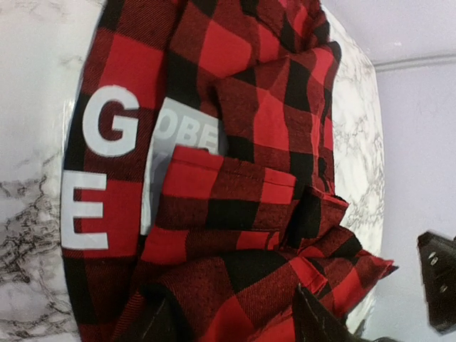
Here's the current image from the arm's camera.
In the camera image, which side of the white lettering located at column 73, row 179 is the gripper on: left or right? Right.
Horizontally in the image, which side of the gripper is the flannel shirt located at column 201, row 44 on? Left.
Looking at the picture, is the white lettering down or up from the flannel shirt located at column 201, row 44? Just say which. Down.
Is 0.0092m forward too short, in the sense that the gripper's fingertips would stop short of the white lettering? Yes.
